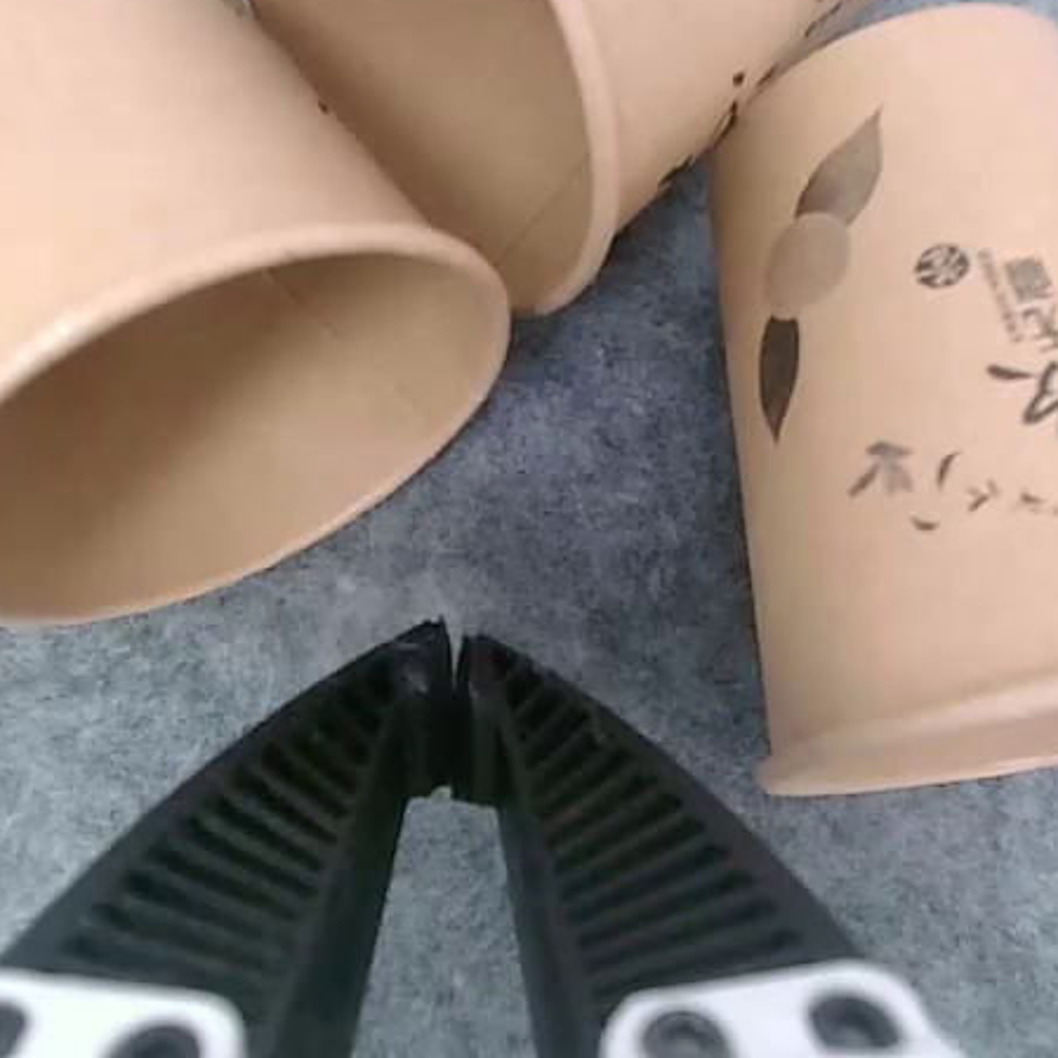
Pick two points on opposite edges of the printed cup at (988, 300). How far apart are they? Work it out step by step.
Real span ≈ 10.0 cm
Edges: (962, 5), (1031, 770)
Span in the image = sqrt((1031 - 962)^2 + (770 - 5)^2) = 768 px
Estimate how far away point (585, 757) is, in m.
0.107
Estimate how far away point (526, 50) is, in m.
0.174
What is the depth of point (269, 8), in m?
0.169
